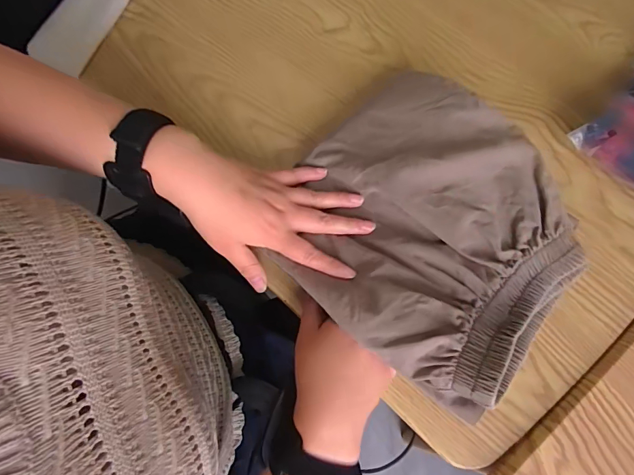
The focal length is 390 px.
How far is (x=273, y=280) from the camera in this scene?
372 mm

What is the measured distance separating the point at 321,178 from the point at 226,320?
0.219 metres

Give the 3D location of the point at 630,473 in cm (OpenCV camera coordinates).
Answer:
(25.9, 19.5, 31.4)

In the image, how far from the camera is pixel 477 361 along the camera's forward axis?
284 mm

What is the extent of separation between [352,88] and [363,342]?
0.275 m

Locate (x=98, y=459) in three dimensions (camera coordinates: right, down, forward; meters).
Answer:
(-0.106, 0.108, 0.191)

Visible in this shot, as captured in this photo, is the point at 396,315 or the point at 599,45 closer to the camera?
the point at 396,315

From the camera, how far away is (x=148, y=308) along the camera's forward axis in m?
0.267

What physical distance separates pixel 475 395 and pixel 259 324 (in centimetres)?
33.8

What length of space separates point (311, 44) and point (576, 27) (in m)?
0.314

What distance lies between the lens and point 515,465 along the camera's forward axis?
1.045 ft

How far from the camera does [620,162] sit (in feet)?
1.183

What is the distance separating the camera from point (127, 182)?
11.62 inches

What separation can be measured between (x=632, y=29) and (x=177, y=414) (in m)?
0.613

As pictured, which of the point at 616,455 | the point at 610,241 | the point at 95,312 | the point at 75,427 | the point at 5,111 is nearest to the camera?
the point at 75,427

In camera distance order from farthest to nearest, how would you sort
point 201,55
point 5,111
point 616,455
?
point 201,55, point 616,455, point 5,111

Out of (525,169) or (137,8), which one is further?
(137,8)

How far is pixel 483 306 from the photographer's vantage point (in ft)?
1.015

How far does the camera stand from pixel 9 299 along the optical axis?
187mm

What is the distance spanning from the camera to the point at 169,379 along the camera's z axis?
0.249 metres

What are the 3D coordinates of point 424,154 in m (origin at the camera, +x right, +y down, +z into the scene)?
(0.097, -0.075, 0.346)

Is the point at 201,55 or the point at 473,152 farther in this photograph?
the point at 201,55

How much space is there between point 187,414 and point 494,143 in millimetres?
315
